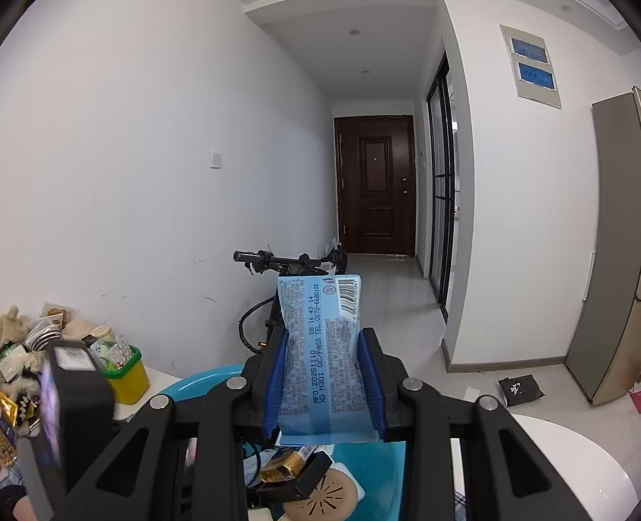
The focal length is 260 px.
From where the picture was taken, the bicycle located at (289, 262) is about 992mm away.
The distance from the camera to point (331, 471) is 215mm.
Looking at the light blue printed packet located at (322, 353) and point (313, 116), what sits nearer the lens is the light blue printed packet located at (322, 353).
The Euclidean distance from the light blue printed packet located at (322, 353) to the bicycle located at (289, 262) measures 898mm.
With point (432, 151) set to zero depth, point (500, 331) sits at -1336mm.
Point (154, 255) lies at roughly 830mm from the camera.
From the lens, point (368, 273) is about 3278mm away.
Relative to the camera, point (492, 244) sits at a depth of 1138mm.
